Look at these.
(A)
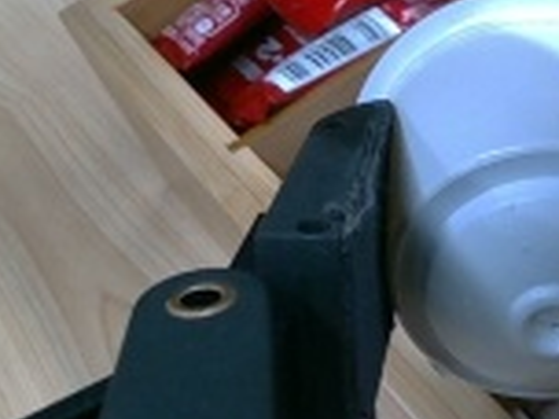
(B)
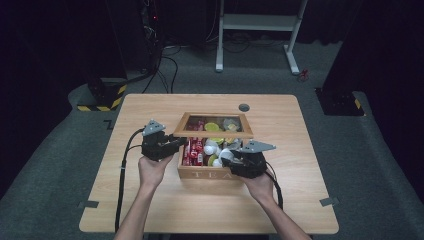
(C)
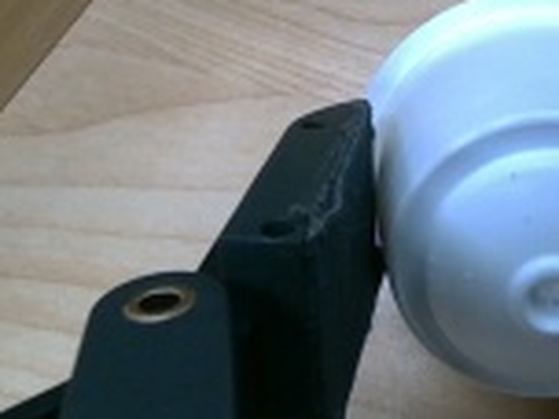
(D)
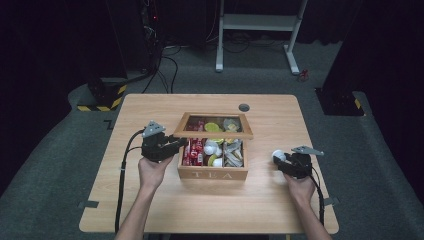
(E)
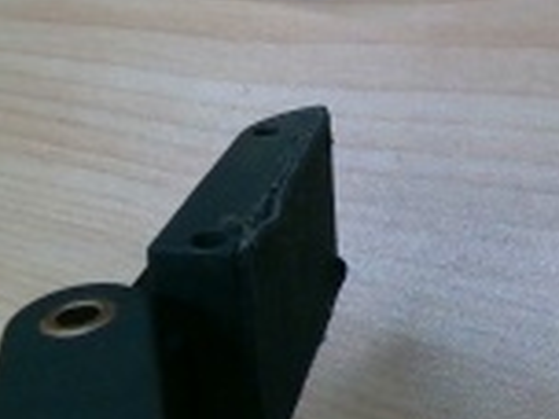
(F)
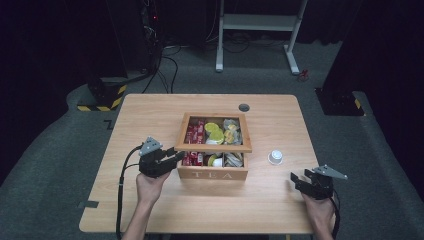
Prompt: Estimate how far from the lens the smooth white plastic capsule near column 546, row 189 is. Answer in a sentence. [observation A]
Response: I'd say 80 millimetres.

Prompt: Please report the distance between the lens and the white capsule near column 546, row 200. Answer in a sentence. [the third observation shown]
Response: I'd say 77 millimetres.

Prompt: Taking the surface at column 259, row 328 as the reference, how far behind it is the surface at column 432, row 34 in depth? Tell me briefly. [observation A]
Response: 26 millimetres, approximately.

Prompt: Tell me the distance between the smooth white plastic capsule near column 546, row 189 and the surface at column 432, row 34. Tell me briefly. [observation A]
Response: About 26 millimetres apart.

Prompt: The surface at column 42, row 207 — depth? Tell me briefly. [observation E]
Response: Approximately 149 millimetres.

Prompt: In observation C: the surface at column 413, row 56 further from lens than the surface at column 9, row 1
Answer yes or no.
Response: no

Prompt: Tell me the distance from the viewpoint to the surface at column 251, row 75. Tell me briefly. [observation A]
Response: Close to 207 millimetres.

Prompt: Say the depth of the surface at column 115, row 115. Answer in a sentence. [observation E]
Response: It's 155 millimetres away.

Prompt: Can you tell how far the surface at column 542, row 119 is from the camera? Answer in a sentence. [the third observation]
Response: It's 78 millimetres away.

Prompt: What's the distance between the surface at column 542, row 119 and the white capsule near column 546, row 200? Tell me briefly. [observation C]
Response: Best guess: 8 millimetres.

